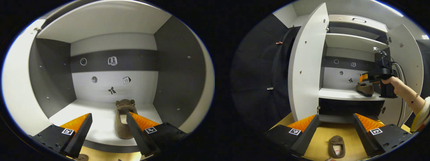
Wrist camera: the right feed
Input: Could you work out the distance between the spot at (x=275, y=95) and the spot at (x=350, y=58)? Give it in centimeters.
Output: about 110 cm
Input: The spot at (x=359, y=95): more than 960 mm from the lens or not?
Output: nope
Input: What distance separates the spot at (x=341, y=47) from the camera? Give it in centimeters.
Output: about 60 cm
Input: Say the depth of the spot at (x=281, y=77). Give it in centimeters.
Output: about 91 cm
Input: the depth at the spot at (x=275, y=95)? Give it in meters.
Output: about 0.86 m
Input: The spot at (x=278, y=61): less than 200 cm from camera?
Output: yep
